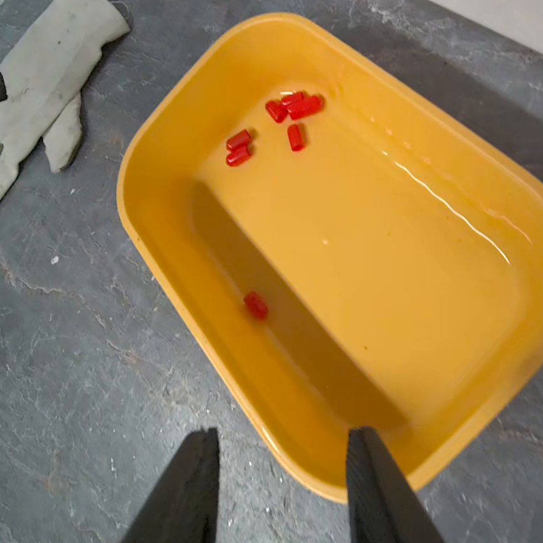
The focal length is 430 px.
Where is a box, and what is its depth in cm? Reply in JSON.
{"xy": [346, 254], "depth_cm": 27.3}
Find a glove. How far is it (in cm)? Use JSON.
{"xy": [25, 96], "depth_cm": 44.5}
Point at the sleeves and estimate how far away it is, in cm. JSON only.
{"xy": [292, 104], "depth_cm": 31.1}
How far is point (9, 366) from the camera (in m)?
0.355
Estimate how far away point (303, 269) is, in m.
0.280
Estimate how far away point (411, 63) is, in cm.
29.9
